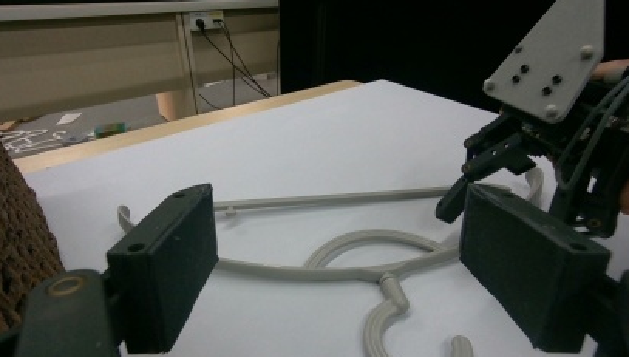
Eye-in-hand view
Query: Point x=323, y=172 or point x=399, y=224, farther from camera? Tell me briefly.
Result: That's point x=323, y=172.
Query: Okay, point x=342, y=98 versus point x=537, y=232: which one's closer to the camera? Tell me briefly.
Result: I'd say point x=537, y=232.
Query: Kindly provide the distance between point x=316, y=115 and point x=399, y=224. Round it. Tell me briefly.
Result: Close to 28 cm.
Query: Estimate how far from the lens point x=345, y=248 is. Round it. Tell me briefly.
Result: 28 cm or so.
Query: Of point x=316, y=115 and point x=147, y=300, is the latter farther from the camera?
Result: nope
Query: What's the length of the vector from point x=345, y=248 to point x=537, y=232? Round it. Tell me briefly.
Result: My estimate is 22 cm.
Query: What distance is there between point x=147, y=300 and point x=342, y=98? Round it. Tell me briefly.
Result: The distance is about 58 cm.
